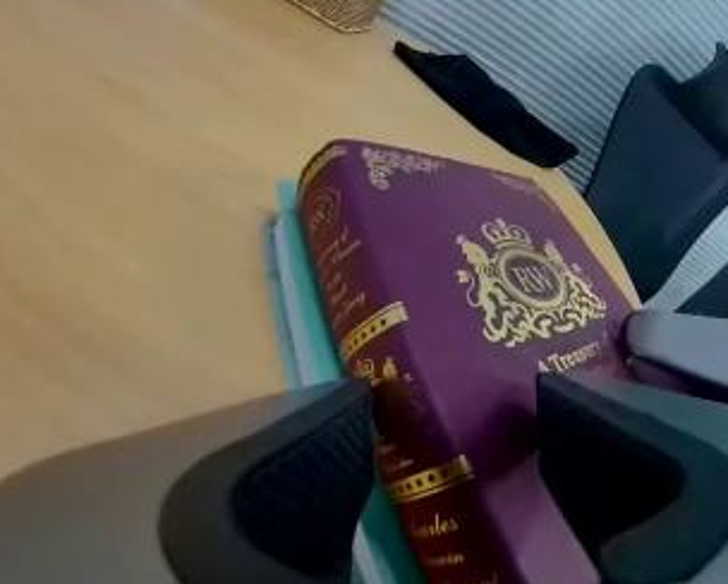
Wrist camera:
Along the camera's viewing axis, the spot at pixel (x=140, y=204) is 179 millimetres out.
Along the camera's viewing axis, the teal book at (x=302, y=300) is 162 millimetres out.
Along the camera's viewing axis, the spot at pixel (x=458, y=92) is 464 millimetres out.
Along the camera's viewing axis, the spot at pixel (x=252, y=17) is 353 millimetres out.
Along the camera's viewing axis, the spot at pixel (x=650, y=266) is 719 millimetres out.
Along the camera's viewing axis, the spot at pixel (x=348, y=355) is 121 millimetres out.
